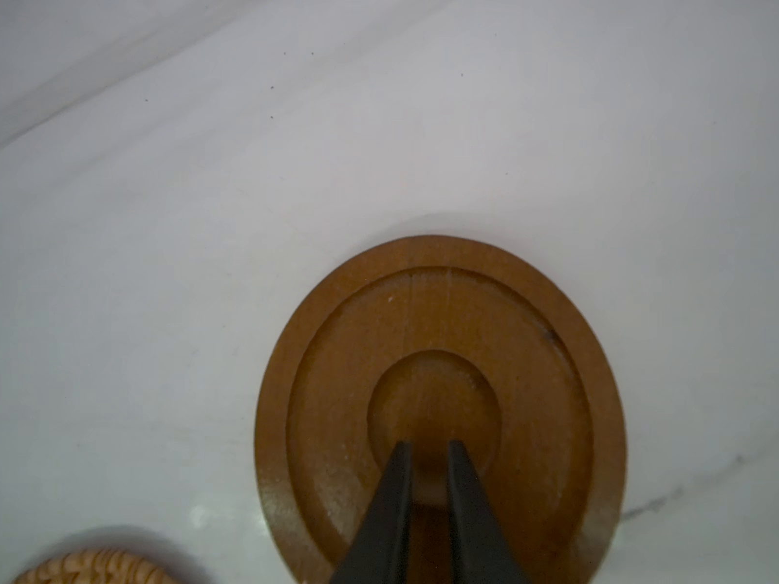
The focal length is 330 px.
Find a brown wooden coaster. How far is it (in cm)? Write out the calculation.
Location: (434, 345)
Edge pixels: (257, 410), (621, 410)
Size in the image = 621 − 257 = 364 px
True size ≈ 10.7 cm
Depth = focal length × true size ÷ size in the image = 330 × 10.7 ÷ 364 = 9.7 cm
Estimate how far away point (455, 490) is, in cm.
7.4
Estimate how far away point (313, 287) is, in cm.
11.7
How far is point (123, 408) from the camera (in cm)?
11.5
